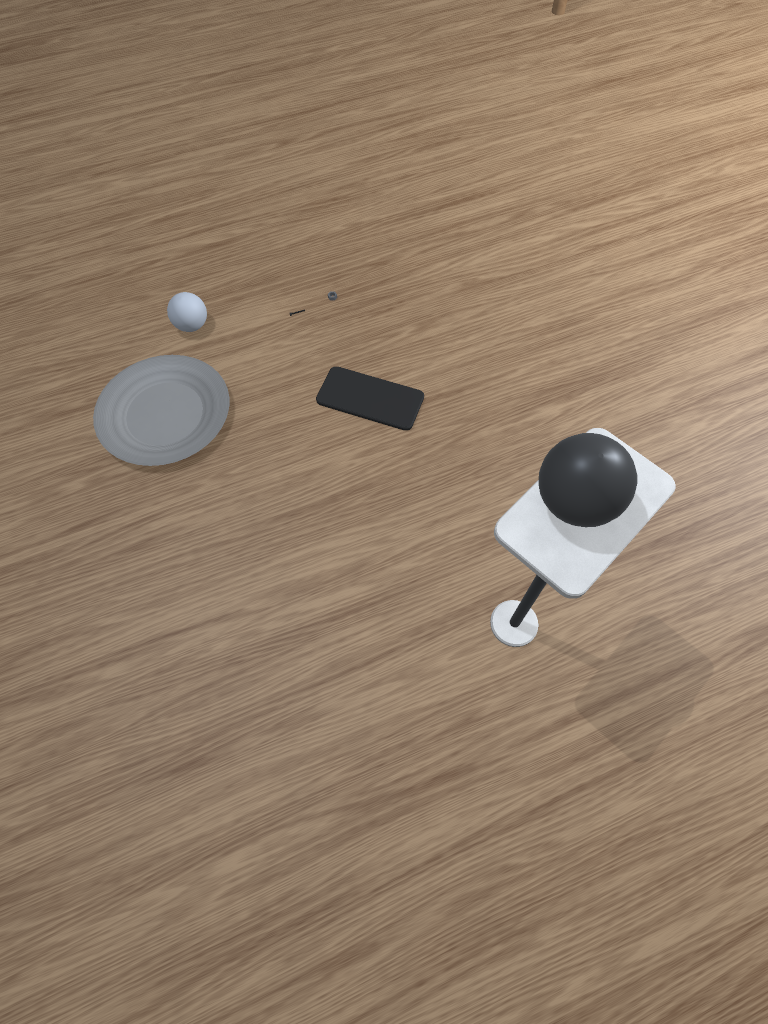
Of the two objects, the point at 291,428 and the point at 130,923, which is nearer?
the point at 130,923

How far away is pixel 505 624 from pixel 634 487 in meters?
0.354

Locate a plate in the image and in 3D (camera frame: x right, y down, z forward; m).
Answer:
(161, 410), at (-0.315, -0.144, 0.894)

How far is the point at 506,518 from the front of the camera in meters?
0.472

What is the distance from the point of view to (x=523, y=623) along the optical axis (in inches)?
29.47

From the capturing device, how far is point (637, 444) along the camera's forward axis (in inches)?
34.18

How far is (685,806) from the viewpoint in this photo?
0.667 metres

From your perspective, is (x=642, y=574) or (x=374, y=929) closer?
(x=374, y=929)

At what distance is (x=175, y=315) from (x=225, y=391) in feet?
0.471

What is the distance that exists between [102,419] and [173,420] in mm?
95

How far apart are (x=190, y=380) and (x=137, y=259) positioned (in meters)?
0.282

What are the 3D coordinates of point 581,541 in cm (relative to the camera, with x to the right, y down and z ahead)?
(14.5, 2.2, 46.3)

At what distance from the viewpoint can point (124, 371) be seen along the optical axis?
0.909 m

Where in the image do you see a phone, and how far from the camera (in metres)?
(370, 398), 0.895 metres

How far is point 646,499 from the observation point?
478 mm

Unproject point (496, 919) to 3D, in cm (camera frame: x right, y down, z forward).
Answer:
(11.1, 40.3, 62.3)

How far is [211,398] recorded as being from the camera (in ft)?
2.935

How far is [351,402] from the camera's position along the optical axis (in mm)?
893

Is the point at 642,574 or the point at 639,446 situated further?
the point at 639,446
